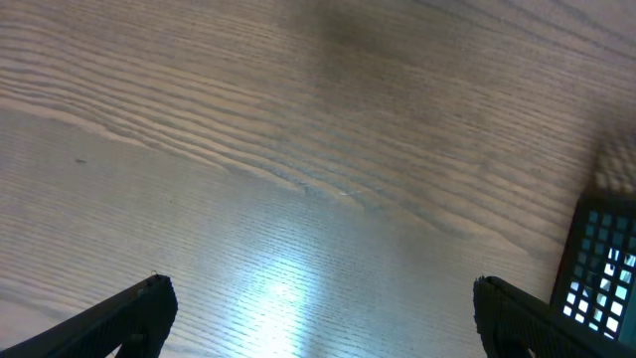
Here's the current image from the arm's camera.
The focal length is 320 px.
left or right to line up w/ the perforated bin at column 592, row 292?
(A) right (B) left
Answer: (A) right
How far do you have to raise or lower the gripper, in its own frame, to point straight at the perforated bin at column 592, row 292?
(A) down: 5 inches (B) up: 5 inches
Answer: (A) down: 5 inches
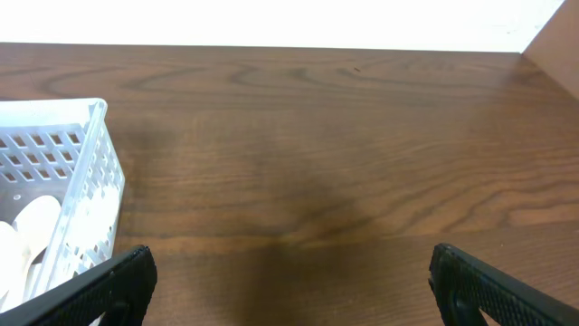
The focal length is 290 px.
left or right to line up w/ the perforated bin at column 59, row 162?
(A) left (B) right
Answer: (A) left
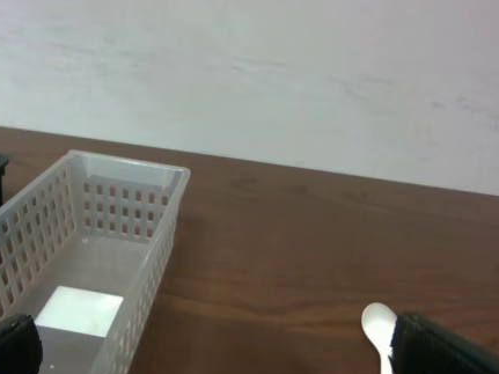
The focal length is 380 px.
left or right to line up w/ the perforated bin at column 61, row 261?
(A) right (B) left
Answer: (B) left
